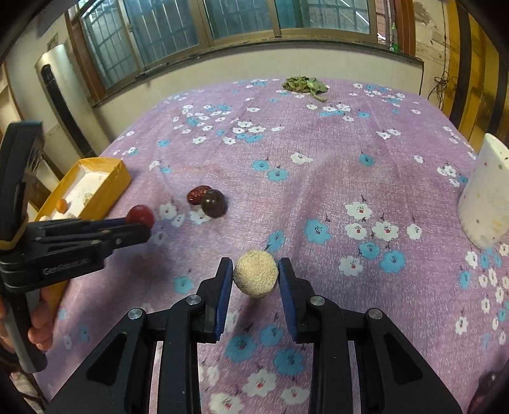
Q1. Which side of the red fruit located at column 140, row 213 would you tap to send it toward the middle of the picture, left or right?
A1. left

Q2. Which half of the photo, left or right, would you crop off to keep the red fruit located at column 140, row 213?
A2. right

